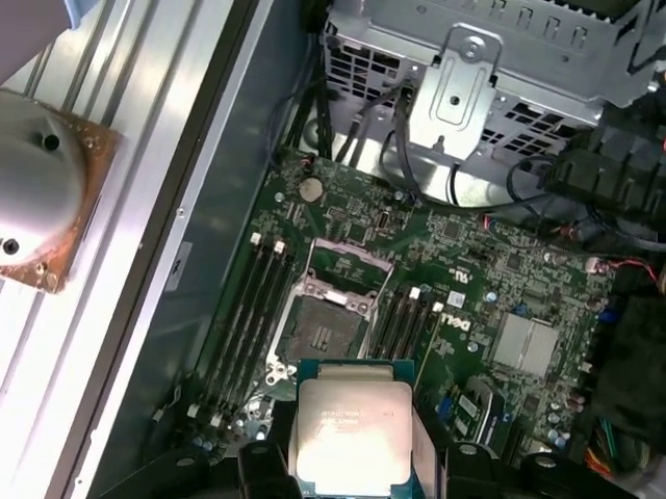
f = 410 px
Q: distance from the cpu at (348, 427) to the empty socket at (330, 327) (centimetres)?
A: Taking depth into account, the cpu at (348, 427) and the empty socket at (330, 327) are 19.0 cm apart.
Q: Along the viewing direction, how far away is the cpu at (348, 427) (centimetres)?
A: By my estimate, the cpu at (348, 427) is 15.2 cm from the camera.
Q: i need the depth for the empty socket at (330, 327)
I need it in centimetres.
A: Measured from the camera, the empty socket at (330, 327) is 34.2 cm away.
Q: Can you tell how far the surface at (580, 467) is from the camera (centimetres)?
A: The surface at (580, 467) has a depth from the camera of 10.1 cm.
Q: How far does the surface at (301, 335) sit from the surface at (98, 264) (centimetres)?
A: The vector from the surface at (98, 264) to the surface at (301, 335) has a length of 19.8 cm.
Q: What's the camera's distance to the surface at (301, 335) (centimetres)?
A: In camera coordinates, the surface at (301, 335) has a depth of 34.2 cm.
